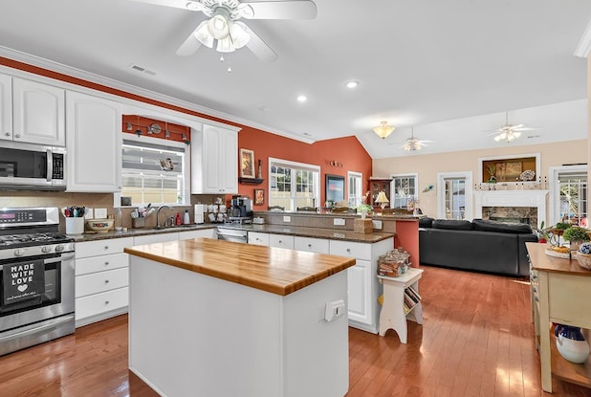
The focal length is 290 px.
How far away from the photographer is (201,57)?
2.89 metres

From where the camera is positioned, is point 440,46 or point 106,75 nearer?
point 440,46

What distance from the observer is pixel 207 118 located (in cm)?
460

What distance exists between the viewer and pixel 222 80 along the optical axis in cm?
344

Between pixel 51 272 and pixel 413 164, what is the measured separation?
9.49 m

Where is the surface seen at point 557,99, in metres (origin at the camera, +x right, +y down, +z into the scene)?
(3.66, -1.38, 4.12)

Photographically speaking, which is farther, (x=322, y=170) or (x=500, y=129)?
(x=322, y=170)

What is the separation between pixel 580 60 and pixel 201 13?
12.1 feet

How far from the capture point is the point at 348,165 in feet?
29.1

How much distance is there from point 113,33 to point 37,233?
81.9 inches

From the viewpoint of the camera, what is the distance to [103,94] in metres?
3.22

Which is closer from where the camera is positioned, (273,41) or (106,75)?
(273,41)

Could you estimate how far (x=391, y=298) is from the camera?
8.67 feet

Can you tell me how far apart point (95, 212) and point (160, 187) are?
941mm

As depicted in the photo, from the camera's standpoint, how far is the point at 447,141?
28.3 ft

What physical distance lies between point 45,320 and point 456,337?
146 inches

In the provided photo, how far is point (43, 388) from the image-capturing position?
196 centimetres

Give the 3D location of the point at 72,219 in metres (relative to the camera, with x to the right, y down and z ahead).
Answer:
(-2.37, 0.22, 3.08)

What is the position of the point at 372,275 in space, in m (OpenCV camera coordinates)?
(0.71, 0.72, 2.70)

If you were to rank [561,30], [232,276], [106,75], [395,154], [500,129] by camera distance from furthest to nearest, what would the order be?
[395,154] → [500,129] → [106,75] → [561,30] → [232,276]

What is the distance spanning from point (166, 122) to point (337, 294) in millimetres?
3689

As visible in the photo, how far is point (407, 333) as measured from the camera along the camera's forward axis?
2769mm

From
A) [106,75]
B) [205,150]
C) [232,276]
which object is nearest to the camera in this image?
[232,276]
